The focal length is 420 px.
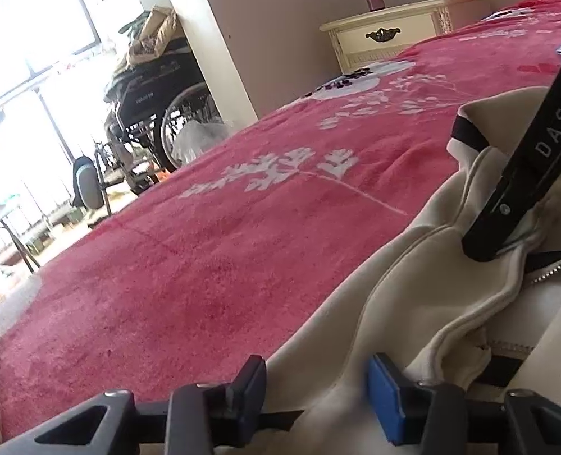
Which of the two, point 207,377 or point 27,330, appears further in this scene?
point 27,330

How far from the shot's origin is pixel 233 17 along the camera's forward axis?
1471 millimetres

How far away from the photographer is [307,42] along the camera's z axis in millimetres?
1601

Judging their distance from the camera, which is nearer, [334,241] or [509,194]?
[509,194]

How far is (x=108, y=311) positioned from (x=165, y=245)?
7.4cm

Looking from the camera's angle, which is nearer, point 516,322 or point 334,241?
point 516,322

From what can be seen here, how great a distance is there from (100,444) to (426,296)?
0.130 meters

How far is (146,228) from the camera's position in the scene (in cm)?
36.3

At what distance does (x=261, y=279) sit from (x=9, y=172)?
2.942m

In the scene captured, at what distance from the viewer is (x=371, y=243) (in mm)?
221

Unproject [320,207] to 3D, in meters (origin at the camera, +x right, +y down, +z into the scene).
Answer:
(0.026, -0.013, 0.275)

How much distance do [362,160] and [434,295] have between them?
0.180 m

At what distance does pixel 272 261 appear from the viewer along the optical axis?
241 mm

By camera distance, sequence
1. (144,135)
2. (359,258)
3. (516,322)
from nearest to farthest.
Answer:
(516,322) < (359,258) < (144,135)

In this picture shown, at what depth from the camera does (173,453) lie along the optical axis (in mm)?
70

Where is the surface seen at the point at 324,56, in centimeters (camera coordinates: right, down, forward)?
(16.9, -71.5, 163.8)

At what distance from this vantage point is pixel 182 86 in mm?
1829

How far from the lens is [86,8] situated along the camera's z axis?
260.1 cm

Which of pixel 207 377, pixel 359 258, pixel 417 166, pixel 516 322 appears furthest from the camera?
pixel 417 166

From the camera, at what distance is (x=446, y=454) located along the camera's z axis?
0.065 metres

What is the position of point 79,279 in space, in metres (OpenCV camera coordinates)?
(-0.176, 0.041, 0.335)

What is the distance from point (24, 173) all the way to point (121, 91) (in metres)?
1.313

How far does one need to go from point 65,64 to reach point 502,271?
3.160 meters
